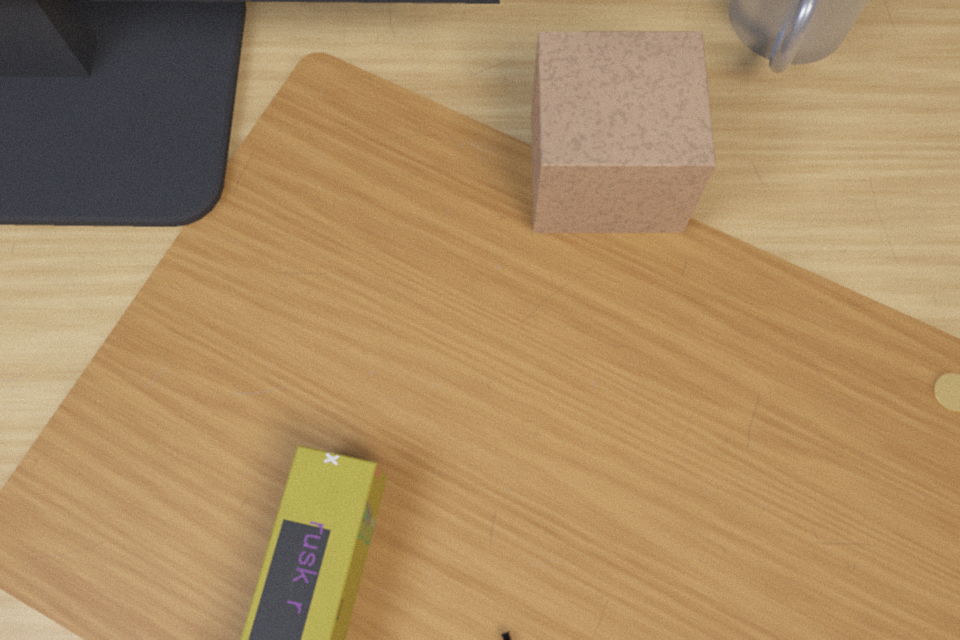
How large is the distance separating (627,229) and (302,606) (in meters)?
0.254

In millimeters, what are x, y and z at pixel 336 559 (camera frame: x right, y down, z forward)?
(-63, 105, 388)

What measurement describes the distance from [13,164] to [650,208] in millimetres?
350

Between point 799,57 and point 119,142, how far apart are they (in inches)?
15.48

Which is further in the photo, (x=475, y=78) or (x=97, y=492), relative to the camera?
(x=475, y=78)

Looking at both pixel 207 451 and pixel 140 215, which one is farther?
pixel 140 215

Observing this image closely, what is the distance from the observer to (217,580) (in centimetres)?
42.7

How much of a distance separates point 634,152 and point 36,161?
0.328 meters

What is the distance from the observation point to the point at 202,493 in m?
0.441

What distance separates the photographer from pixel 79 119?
50.2 centimetres

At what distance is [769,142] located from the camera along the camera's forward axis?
0.508 metres

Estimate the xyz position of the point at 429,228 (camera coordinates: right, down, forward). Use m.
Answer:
(-0.028, -0.050, 0.488)

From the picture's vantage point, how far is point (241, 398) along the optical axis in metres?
0.457

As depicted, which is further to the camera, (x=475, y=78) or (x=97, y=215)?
(x=475, y=78)

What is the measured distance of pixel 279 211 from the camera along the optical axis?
0.493 metres

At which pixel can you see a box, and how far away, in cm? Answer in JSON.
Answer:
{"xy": [619, 131], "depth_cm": 42.1}

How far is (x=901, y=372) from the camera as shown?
459 millimetres

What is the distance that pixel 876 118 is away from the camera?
51.3 cm
